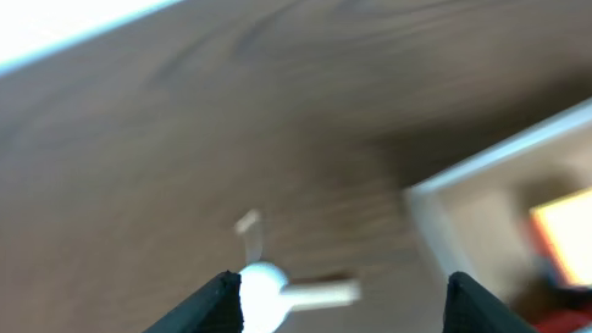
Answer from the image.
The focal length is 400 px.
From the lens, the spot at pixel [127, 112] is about 16.6 in away.
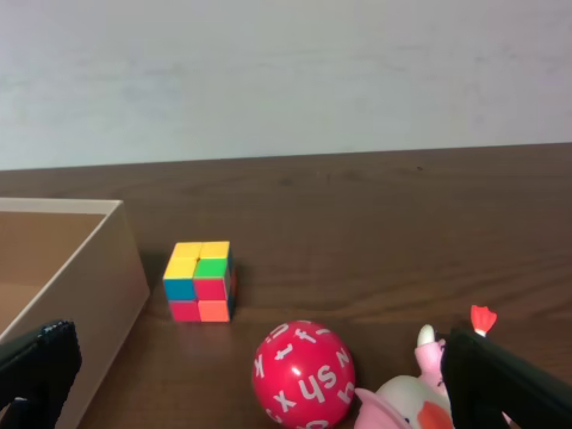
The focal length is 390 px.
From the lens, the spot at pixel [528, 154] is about 23.1 in away.
